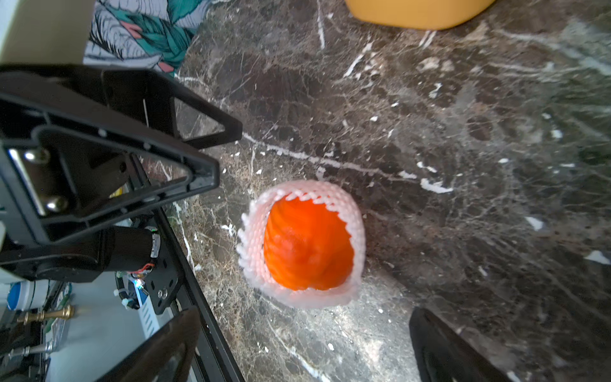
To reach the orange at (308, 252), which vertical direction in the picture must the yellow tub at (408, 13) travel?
down
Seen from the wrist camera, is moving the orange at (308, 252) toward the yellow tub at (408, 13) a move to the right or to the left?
right
